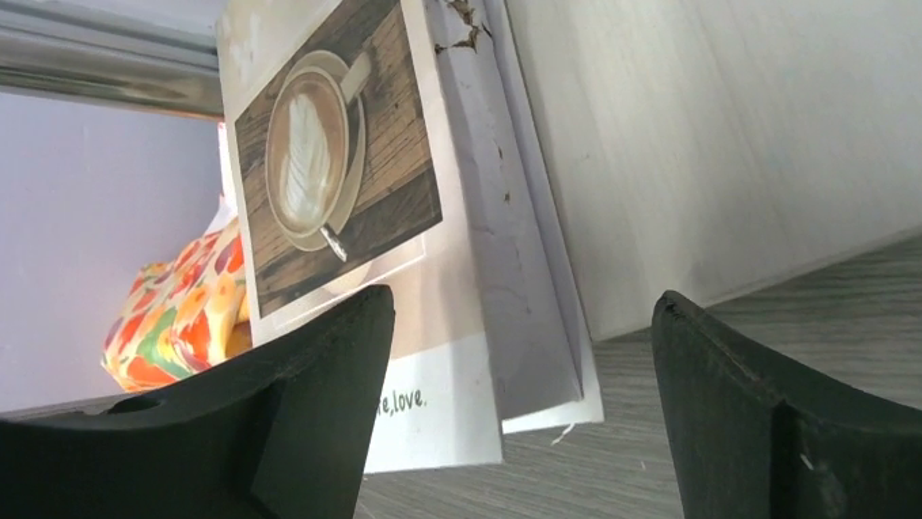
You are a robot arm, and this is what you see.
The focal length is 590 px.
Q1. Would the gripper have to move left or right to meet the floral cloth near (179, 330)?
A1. Left

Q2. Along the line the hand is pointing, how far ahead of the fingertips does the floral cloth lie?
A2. 4.9 inches

